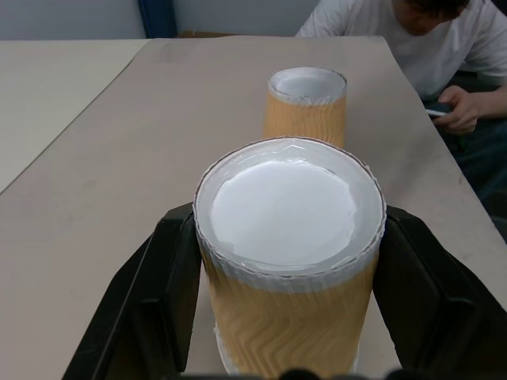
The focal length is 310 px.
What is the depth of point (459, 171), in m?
0.259
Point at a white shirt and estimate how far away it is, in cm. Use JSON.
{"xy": [472, 39], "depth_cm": 79.3}
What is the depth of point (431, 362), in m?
0.067
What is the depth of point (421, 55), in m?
0.816
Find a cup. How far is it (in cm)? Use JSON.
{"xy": [289, 209], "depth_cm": 8.9}
